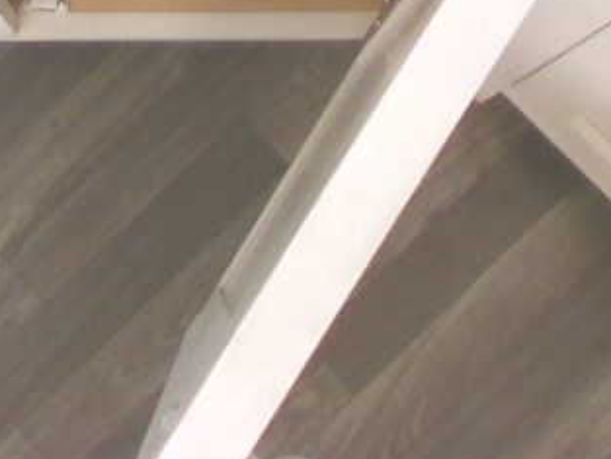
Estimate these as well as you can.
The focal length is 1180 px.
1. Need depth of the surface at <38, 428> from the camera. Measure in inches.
42.5
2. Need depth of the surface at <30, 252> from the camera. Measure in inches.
42.5
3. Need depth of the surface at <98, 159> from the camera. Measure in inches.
42.8
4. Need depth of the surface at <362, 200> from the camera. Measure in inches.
12.1
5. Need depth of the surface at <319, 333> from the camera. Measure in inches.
12.0
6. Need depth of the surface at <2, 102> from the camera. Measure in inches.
42.4
